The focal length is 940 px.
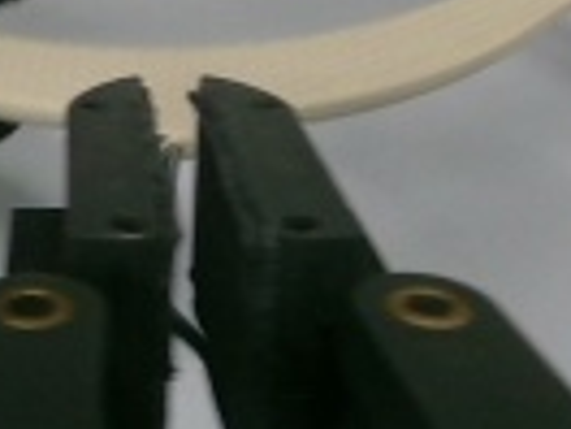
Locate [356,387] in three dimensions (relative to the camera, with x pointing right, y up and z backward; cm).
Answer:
(0.5, -1.2, -7.3)

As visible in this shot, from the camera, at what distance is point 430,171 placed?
0.617ft

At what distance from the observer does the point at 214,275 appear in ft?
0.28

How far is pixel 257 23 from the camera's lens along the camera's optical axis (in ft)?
0.66

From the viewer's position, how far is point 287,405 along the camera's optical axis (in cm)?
8.1

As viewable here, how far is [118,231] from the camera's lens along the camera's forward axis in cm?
7.6

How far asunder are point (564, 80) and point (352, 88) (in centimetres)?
7.6

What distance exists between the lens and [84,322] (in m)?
0.07

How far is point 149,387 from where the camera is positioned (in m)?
0.08

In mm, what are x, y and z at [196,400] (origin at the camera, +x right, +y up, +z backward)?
(-16, -32, -170)

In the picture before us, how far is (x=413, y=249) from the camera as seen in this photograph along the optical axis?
182 millimetres

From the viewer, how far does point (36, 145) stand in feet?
0.61

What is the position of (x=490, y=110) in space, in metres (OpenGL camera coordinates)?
(0.039, 0.021, -0.194)

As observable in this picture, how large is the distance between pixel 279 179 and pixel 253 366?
0.054ft
